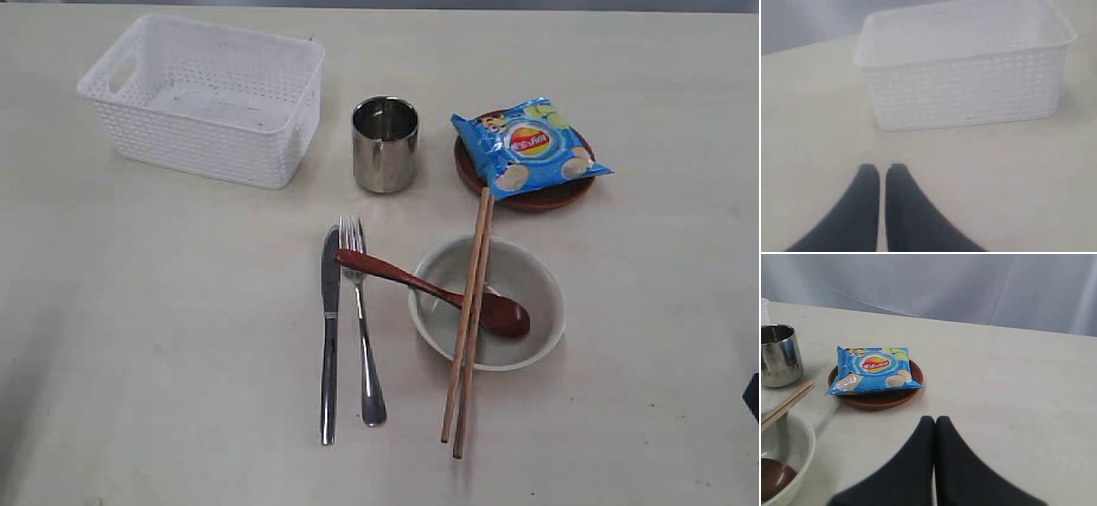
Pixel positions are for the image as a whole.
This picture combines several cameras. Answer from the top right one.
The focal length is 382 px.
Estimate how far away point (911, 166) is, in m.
0.379
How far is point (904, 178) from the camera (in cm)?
10.7
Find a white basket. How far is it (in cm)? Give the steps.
Pixel: (963, 68)
Edge pixels: (864, 74), (1068, 50)
Apparent size = √((1068 - 864)² + (74 - 50)²) = 205 px
Physical size ≈ 19.5 cm
Depth = focal length · physical size / apparent size = 382 · 19.5 / 205 = 36.3 cm
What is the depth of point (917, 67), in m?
0.369
